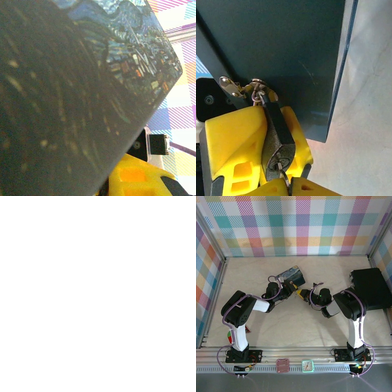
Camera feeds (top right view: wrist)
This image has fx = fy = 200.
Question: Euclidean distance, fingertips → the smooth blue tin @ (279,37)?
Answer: 2.6 inches.

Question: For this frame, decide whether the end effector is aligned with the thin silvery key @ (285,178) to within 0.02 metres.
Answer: Yes.

